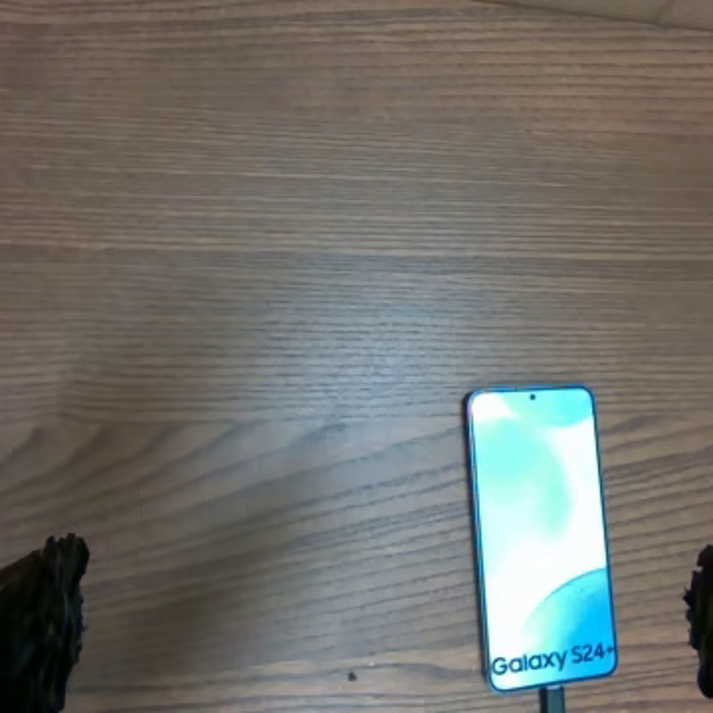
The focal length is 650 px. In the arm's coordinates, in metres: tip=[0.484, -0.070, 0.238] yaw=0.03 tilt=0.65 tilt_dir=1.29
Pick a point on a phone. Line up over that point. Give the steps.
Phone: at (547, 622)
Where the gripper would land: (282, 496)
Offset right in the image ≈ 0.141 m
Offset up in the image ≈ -0.065 m
Image right, in the arm's axes = (cos(yaw), sin(yaw)) = (cos(0.03), sin(0.03)) = (1.000, 0.030)
Image up, in the arm's axes = (-sin(yaw), cos(yaw)) = (-0.030, 1.000)
Move = offset right · image right + offset up · image up = 0.141 · (1.000, 0.030) + (-0.065) · (-0.030, 1.000) = (0.143, -0.061) m
New position = tip + move = (0.484, -0.070) + (0.143, -0.061) = (0.627, -0.131) m
Length of the move = √(0.143² + (-0.061)²) = 0.155 m
Lined up already (within 0.02 m)? 0.155 ≥ 0.02, so no
